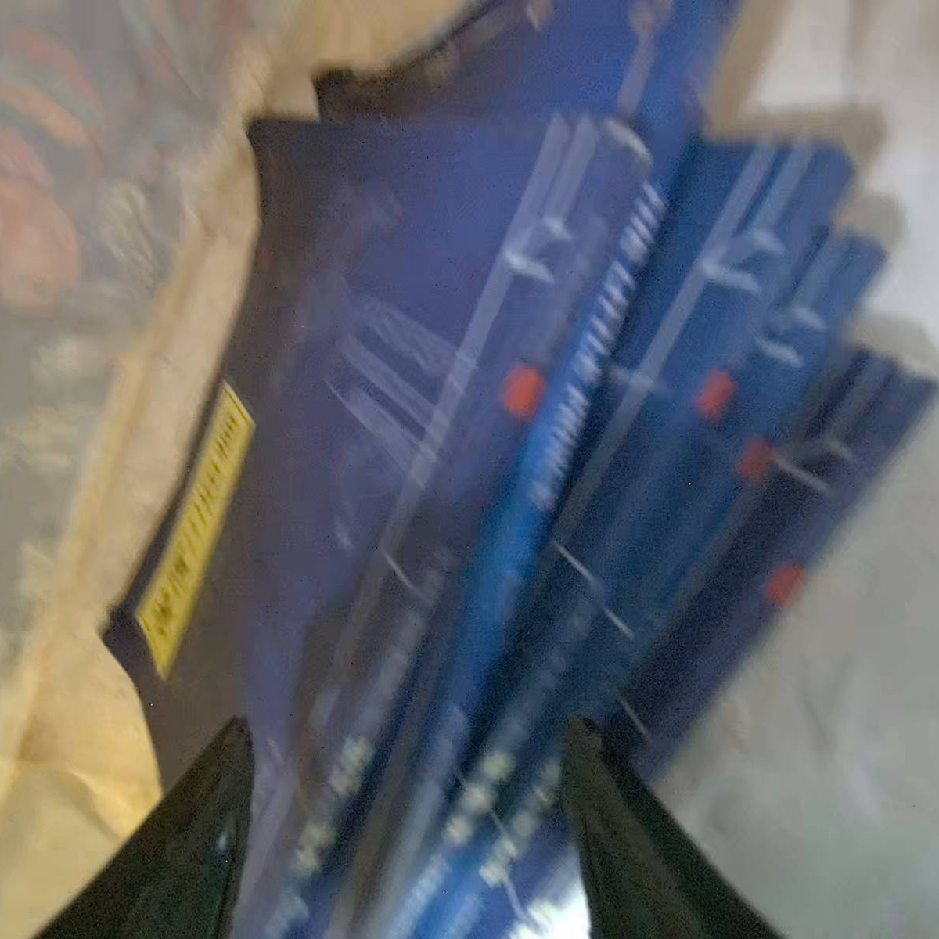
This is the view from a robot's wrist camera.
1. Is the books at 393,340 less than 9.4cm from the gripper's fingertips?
Yes
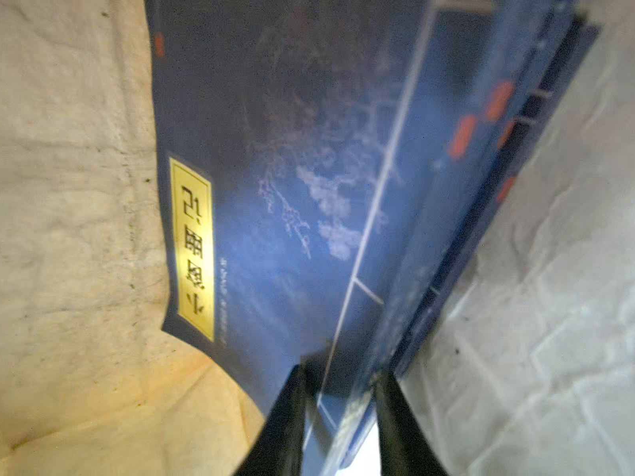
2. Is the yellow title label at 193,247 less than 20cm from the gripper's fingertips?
Yes
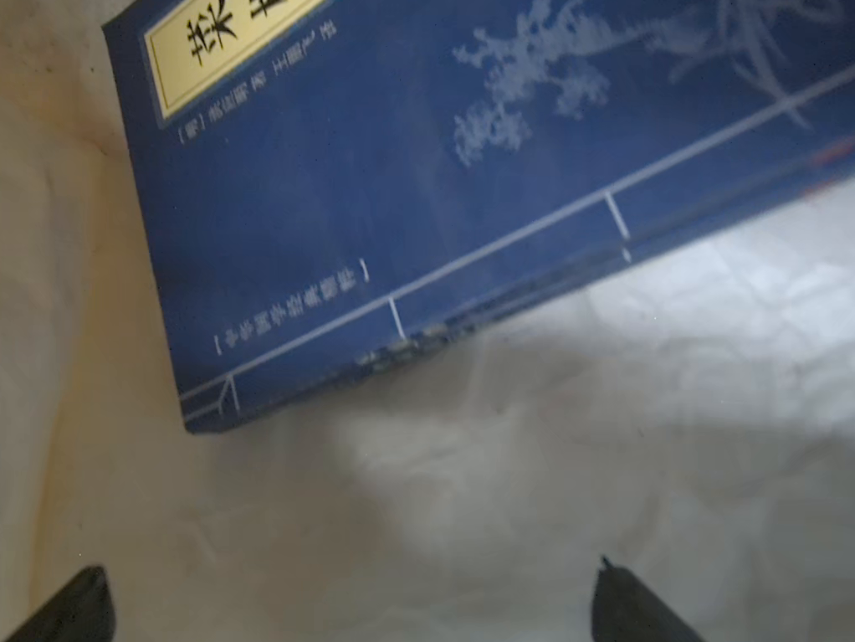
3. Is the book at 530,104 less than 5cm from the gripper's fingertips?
No
